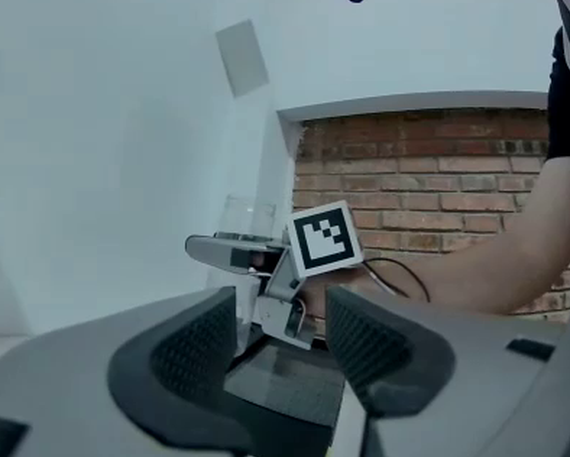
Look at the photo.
Query: Guess how far pixel (128,48) is from the lens.
Result: about 31.3 centimetres
Query: From this vantage point, how far off is the brick wall at (441,181)?
Result: about 55.7 centimetres
Query: Guess how far pixel (190,84) is from the lens.
Result: about 49.2 centimetres
Query: Are the camera and pixel (248,16) separated by more than 100 centimetres? (yes/no)
Result: no
Query: What's the depth to pixel (462,216)?
Result: about 53.0 centimetres
